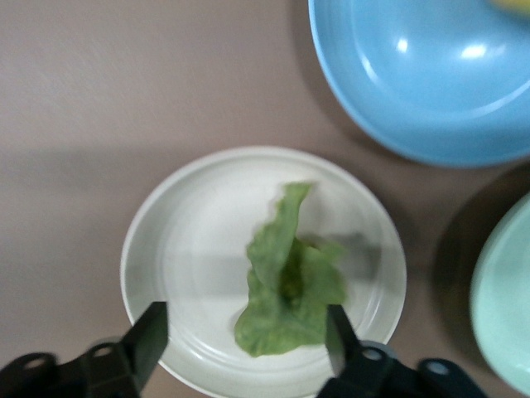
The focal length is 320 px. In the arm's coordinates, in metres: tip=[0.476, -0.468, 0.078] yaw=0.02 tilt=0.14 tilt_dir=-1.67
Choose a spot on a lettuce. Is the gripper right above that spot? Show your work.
Lettuce: at (286, 277)
Where the gripper would land: (254, 270)
Error right in the picture ≈ 0.022 m
Error up in the picture ≈ -0.002 m
Picture right, in the arm's axes = (cos(yaw), sin(yaw)) = (cos(0.02), sin(0.02)) = (1.000, 0.020)
Picture up, in the arm's axes = (-sin(yaw), cos(yaw)) = (-0.020, 1.000)
Move = error right × picture right + error up × picture up = 0.022 × (1.000, 0.020) + (-0.002) × (-0.020, 1.000) = (0.022, -0.002) m
Goal = tip + move = (0.476, -0.468) + (0.022, -0.002) = (0.498, -0.470) m
Length of the move = √(0.022² + (-0.002)²) = 0.022 m
Lined up (within 0.02 m)? 0.022 ≥ 0.02, so no
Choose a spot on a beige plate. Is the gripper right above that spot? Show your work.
Beige plate: at (175, 249)
Where the gripper would land: (254, 270)
Error right in the picture ≈ -0.058 m
Error up in the picture ≈ 0.014 m
Picture right, in the arm's axes = (cos(yaw), sin(yaw)) = (cos(0.02), sin(0.02)) = (1.000, 0.020)
Picture up, in the arm's axes = (-sin(yaw), cos(yaw)) = (-0.020, 1.000)
Move = error right × picture right + error up × picture up = -0.058 × (1.000, 0.020) + 0.014 × (-0.020, 1.000) = (-0.058, 0.013) m
Goal = tip + move = (0.476, -0.468) + (-0.058, 0.013) = (0.418, -0.455) m
Length of the move = √((-0.058)² + 0.013²) = 0.059 m
Lined up (within 0.02 m)? 0.059 ≥ 0.02, so no
